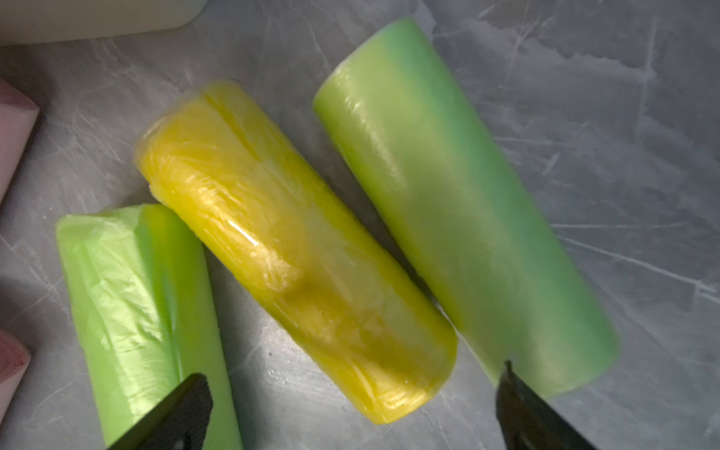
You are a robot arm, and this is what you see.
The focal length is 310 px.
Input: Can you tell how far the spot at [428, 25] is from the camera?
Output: 14.0 centimeters
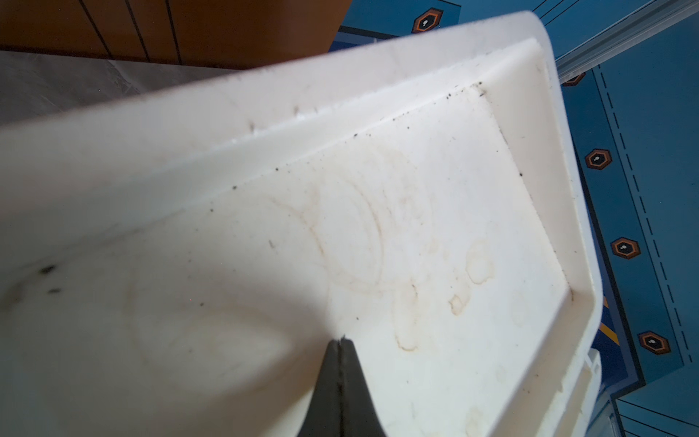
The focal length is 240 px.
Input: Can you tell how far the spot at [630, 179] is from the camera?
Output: 53.8 centimeters
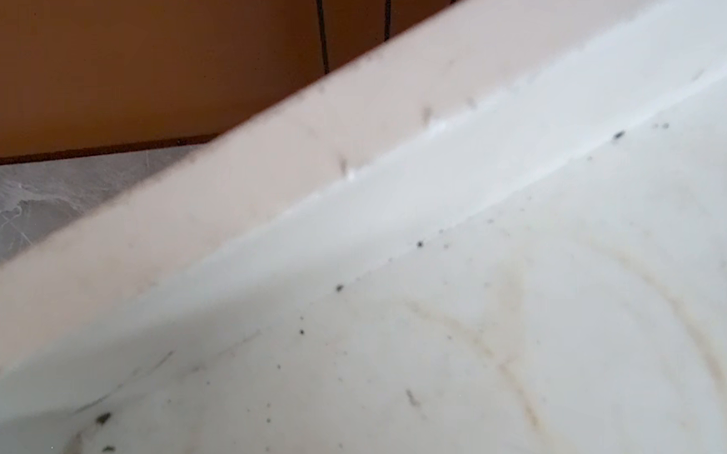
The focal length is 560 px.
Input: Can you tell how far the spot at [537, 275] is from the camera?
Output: 10.9 centimeters
